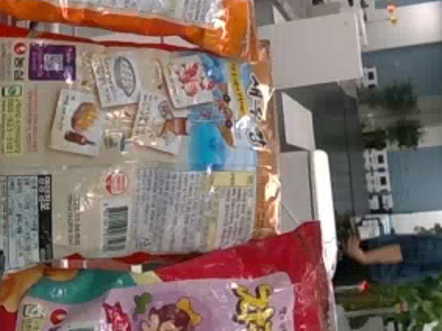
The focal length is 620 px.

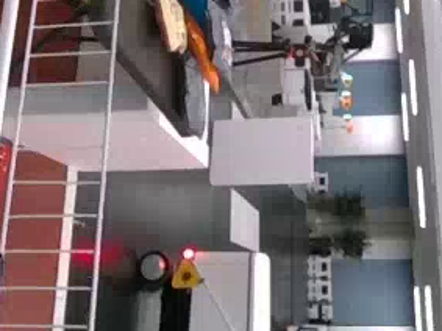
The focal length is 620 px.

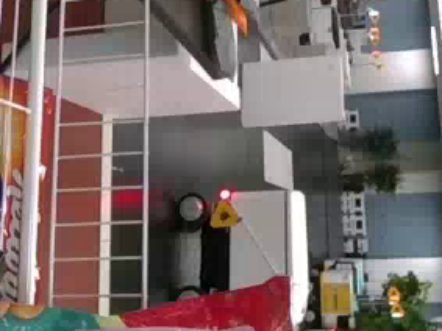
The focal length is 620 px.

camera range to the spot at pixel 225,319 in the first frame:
377 millimeters
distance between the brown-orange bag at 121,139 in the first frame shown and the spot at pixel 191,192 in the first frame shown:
58 millimeters
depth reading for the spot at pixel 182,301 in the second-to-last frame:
3496 millimeters
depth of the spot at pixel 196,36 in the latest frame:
1532 millimeters
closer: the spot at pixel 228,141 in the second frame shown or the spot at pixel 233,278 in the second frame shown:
The spot at pixel 233,278 in the second frame shown
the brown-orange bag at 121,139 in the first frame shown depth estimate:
401 millimeters
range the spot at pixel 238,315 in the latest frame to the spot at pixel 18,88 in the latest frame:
261 millimeters
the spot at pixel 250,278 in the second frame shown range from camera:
3296 millimeters
